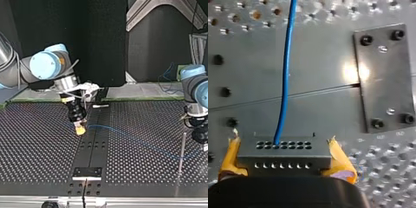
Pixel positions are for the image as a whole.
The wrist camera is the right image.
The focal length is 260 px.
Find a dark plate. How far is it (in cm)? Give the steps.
Position in the image: (386, 78)
Endpoints: (378, 27), (392, 129)
Size in the image = √((392 − 378)² + (129 − 27)²) = 103 px
Physical size ≈ 10.0 cm
Depth = focal length × physical size / size in the image = 260 × 10.0 / 103 = 25.2 cm
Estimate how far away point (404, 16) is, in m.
0.249
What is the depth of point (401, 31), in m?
0.247
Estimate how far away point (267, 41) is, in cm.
24.6
